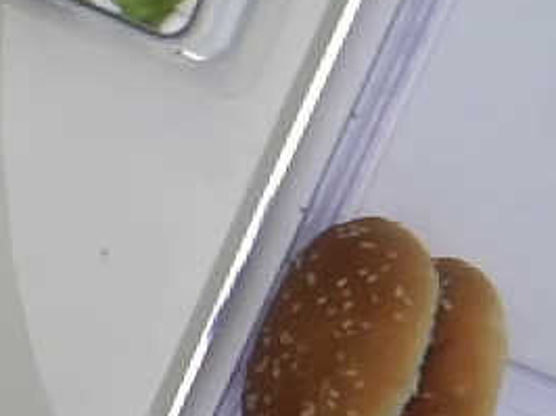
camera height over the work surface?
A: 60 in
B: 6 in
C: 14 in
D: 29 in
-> C
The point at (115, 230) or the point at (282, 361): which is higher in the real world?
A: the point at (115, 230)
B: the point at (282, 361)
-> B
